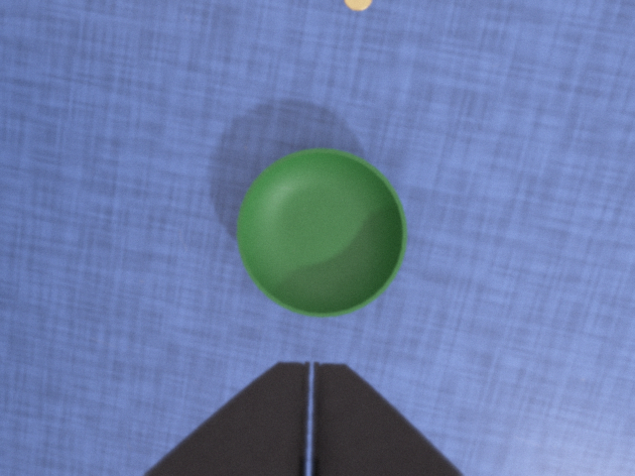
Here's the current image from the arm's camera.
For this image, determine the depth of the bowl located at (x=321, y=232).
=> about 12.1 inches
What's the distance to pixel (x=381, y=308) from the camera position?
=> about 12.4 inches
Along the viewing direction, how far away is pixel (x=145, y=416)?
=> about 13.7 inches
